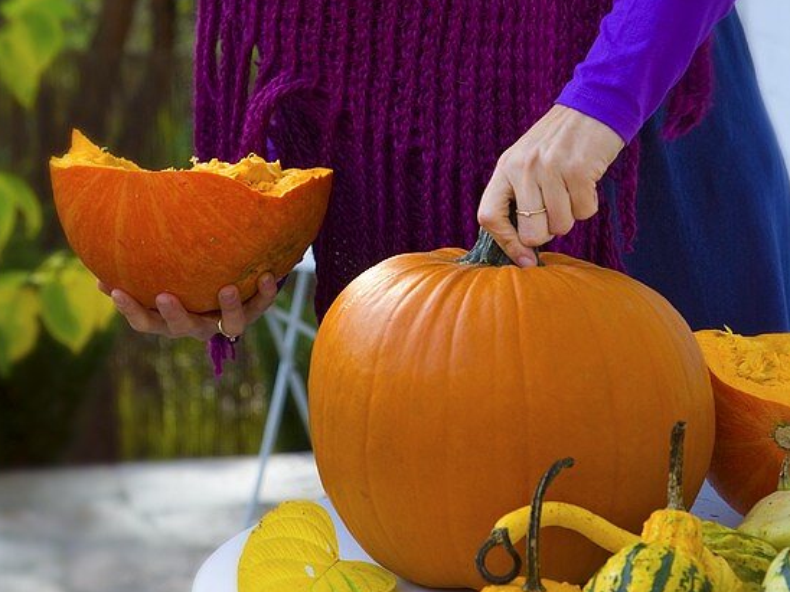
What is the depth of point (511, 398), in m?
1.179
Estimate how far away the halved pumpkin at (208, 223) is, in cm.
134.9
